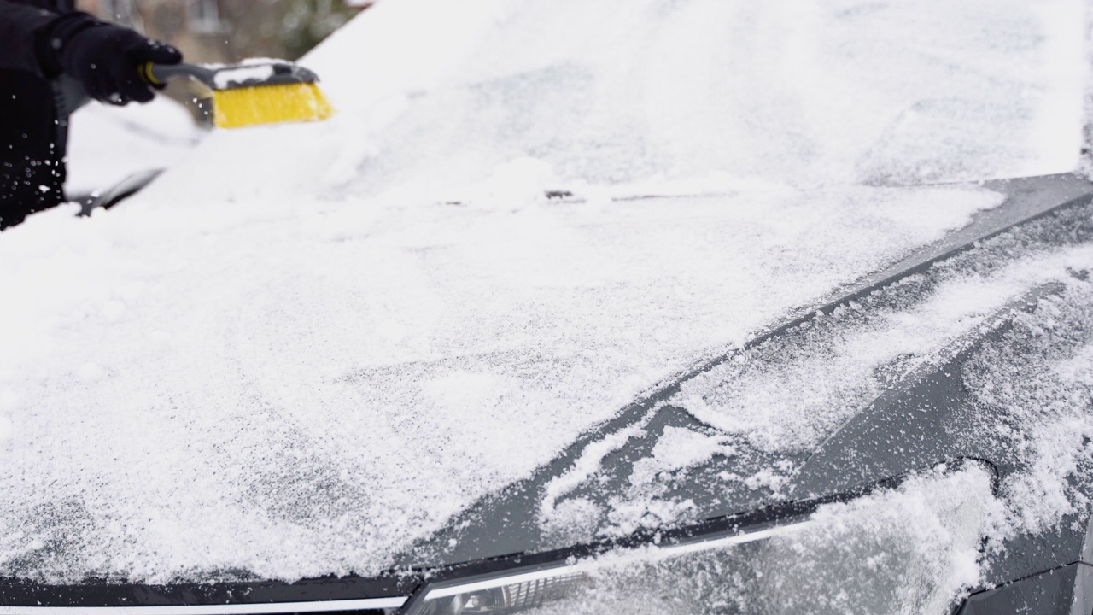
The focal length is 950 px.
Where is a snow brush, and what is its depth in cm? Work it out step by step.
Location: (253, 90)
Endpoints: (141, 73), (329, 104)
Size in the image = sqrt((329 - 141)**2 + (104 - 73)**2) = 191 px
Real size ~ 34.8 cm
Depth = focal length * real size / size in the image = 950 * 34.8 / 191 = 173.1 cm
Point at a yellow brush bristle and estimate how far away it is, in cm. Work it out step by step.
Location: (270, 105)
Endpoints: (213, 108), (328, 102)
Size in the image = sqrt((328 - 213)**2 + (108 - 102)**2) = 115 px
Real size ~ 21.0 cm
Depth = focal length * real size / size in the image = 950 * 21.0 / 115 = 173.5 cm
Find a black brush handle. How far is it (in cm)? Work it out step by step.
Location: (176, 73)
Endpoints: (139, 71), (214, 74)
Size in the image = sqrt((214 - 139)**2 + (74 - 71)**2) = 75 px
Real size ~ 13.9 cm
Depth = focal length * real size / size in the image = 950 * 13.9 / 75 = 176.1 cm
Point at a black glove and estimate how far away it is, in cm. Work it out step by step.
Location: (108, 58)
Endpoints: (50, 35), (176, 63)
Size in the image = sqrt((176 - 50)**2 + (63 - 35)**2) = 129 px
Real size ~ 23.5 cm
Depth = focal length * real size / size in the image = 950 * 23.5 / 129 = 173.1 cm
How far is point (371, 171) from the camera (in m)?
1.60
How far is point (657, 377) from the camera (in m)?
1.02
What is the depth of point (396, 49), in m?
1.81
